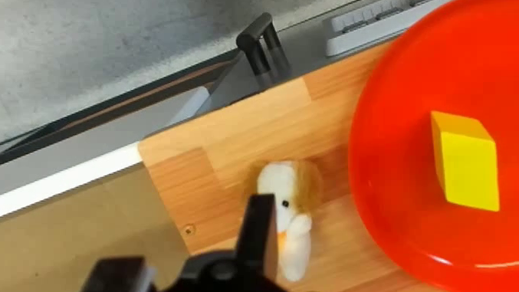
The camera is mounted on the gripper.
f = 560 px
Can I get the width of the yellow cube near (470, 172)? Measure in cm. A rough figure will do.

about 3 cm

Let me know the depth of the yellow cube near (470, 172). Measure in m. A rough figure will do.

about 0.28 m

